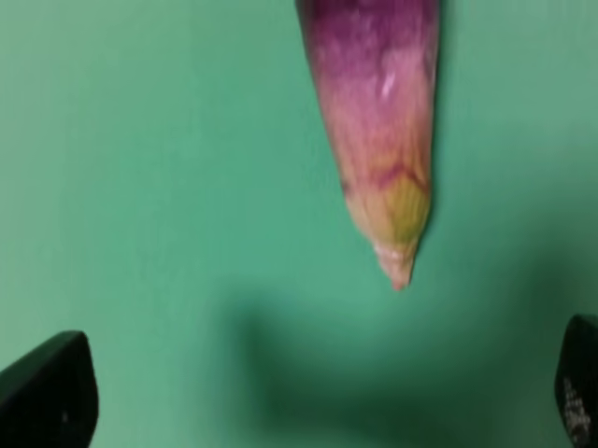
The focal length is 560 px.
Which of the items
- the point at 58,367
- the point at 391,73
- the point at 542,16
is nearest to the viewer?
the point at 58,367

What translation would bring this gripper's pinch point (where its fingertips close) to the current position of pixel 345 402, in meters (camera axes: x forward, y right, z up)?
(0.085, 0.012, -0.034)

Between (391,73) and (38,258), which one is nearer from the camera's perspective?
(391,73)

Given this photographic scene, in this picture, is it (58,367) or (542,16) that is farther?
(542,16)

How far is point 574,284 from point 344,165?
0.10 meters

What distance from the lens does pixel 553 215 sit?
7.68 inches

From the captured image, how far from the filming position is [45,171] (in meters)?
0.19

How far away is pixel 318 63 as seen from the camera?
0.15 meters

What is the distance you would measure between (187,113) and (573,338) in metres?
0.13

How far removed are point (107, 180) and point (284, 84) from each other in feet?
0.22

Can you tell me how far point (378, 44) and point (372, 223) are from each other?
51 millimetres

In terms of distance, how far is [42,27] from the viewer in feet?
0.60

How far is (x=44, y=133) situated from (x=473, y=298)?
156 mm

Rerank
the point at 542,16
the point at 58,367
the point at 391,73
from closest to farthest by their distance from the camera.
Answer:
the point at 58,367 → the point at 391,73 → the point at 542,16

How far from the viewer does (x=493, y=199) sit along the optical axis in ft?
0.64

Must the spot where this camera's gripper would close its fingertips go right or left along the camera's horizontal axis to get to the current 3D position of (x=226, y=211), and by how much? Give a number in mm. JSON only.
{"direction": "left", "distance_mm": 30}

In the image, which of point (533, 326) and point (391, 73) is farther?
point (533, 326)

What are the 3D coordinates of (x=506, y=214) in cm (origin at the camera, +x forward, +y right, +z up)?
(19.5, 6.9, 0.5)

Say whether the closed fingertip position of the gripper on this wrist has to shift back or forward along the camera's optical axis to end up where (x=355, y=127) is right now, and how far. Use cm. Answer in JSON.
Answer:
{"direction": "forward", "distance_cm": 2.9}

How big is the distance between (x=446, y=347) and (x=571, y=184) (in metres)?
0.07

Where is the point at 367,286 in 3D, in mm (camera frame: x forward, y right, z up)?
(199, 23, -21)

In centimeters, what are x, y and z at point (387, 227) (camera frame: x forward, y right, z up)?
(16.6, 2.5, 0.0)

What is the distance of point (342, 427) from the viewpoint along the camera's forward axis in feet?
0.69

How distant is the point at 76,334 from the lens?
0.386ft

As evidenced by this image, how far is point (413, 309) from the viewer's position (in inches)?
7.93

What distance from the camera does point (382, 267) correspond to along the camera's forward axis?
0.18 metres

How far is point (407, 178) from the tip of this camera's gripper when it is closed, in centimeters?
6.1
